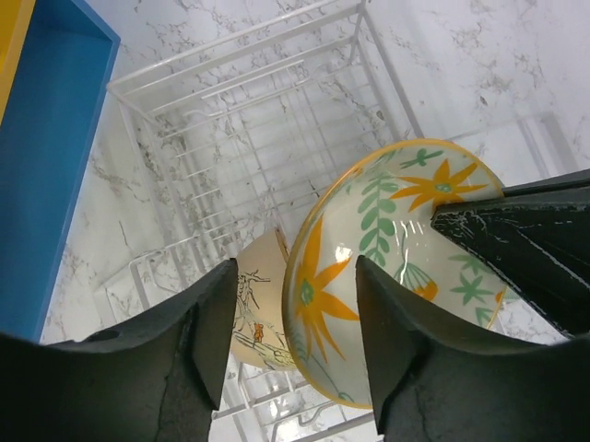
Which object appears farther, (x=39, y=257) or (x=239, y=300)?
(x=39, y=257)

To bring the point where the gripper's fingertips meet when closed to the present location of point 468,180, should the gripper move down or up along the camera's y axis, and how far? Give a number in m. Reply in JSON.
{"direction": "up", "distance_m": 0.038}

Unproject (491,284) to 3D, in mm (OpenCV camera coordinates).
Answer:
(99, 32, 185)

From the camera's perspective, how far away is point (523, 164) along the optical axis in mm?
439

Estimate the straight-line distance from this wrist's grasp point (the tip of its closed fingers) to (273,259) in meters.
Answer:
0.086

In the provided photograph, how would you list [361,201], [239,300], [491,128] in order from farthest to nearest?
[491,128] > [239,300] > [361,201]

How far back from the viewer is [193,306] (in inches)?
3.66

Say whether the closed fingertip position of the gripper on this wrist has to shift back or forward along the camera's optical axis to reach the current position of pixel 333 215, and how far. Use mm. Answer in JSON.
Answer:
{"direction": "forward", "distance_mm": 32}

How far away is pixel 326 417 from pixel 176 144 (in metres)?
0.386

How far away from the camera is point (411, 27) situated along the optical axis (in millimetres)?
455

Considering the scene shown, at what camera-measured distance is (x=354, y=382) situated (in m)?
0.175

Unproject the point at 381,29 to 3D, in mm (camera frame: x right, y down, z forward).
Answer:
(103, -246, 456)

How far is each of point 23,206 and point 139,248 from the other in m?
0.155

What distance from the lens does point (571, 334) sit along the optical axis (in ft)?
0.485

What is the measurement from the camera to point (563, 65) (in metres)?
0.444

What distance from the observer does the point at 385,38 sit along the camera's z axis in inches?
17.93

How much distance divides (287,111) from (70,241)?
1.055ft

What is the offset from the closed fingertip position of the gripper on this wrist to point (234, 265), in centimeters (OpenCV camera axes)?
(-2.4, -0.2, -1.1)

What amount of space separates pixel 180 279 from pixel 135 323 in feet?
1.262

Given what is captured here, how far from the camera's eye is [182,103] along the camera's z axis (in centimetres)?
46.0

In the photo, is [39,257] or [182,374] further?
[39,257]

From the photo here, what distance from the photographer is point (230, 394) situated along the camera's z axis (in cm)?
43.8

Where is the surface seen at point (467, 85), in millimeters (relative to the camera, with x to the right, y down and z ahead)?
(209, -171, 448)

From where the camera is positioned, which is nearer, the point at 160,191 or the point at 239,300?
the point at 239,300

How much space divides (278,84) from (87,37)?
0.832 feet

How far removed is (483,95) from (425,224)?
337mm

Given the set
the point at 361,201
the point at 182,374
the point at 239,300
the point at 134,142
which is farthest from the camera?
the point at 134,142
